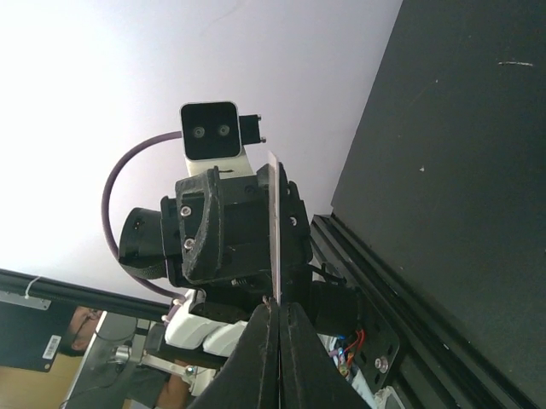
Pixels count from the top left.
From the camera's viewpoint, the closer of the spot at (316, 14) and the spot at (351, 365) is the spot at (351, 365).
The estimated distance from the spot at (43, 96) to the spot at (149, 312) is 46.6 centimeters.
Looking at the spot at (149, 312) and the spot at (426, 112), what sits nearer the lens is the spot at (426, 112).
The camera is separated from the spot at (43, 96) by 59.4 centimeters.
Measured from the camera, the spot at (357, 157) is 57.8 centimeters away.
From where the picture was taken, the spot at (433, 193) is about 34.6 centimeters away.
